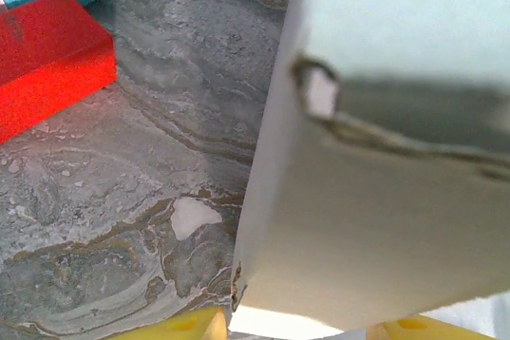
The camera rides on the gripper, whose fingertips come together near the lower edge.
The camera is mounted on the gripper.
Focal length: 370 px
What's the sideways correction so the jaws line up with the red block? [mm] Number only. Use signs: + is left.
93
Find the depth of the red block. [mm] Number only.
138
